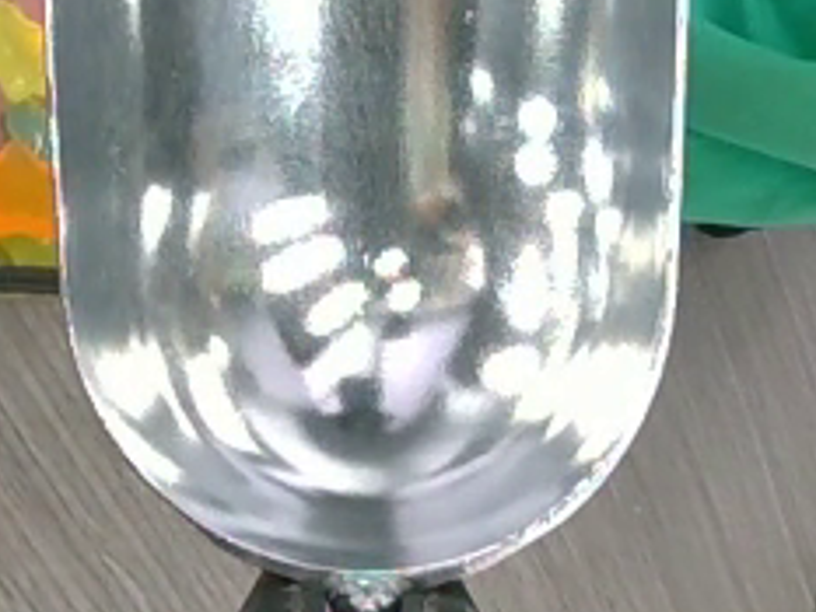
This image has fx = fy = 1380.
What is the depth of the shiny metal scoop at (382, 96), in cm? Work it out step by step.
Actual span ≈ 5.7 cm
Endpoints: (57, 96), (677, 96)
Span in the image = 677 − 57 = 620 px
Distance from the camera = focal length × actual span / span in the image = 1380 × 5.7 / 620 = 12.7 cm
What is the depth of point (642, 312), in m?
0.130
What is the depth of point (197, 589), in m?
0.300
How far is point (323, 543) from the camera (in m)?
0.130
